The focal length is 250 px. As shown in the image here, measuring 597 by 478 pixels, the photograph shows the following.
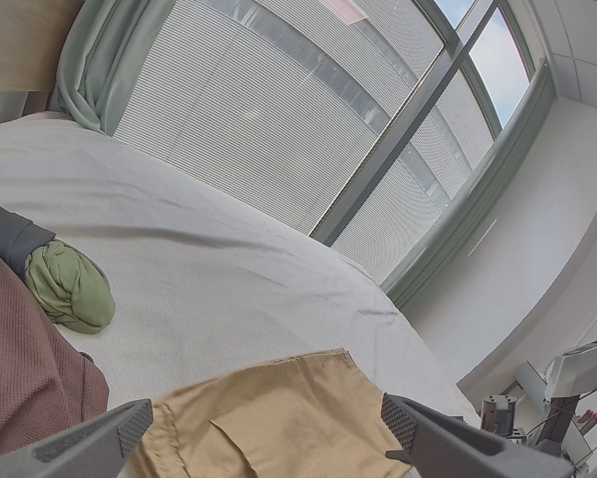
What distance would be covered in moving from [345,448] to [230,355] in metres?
0.219

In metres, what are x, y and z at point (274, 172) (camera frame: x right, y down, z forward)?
(-0.123, -0.365, 1.330)

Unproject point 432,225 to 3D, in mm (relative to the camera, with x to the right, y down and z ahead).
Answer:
(1031, -124, 1819)

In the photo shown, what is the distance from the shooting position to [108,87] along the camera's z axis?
2.382 feet

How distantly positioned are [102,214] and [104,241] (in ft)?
0.271

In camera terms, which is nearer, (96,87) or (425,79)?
(96,87)

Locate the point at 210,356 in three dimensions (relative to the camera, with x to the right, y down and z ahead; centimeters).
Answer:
(-11.9, 16.0, 29.7)

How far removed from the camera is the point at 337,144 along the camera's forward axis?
4.595ft

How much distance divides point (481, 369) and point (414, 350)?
1333 mm

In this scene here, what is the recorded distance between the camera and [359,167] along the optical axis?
1.525 m

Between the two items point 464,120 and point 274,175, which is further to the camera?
point 464,120

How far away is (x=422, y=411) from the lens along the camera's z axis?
0.223 ft

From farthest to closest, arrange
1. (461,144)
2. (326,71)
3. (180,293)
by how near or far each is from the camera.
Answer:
(461,144)
(326,71)
(180,293)

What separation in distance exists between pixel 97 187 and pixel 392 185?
1538 millimetres

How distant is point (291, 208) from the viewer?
147.6 centimetres

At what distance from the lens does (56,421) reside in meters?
0.098

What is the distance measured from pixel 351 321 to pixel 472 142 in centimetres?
174.2

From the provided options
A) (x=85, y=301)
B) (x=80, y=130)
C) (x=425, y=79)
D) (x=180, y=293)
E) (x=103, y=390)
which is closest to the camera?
(x=103, y=390)

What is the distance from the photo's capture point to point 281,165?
4.366 ft

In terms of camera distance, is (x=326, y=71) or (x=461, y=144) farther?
(x=461, y=144)

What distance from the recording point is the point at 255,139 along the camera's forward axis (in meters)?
1.214

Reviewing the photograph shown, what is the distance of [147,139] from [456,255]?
7.534ft

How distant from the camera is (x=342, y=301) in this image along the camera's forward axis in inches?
32.64
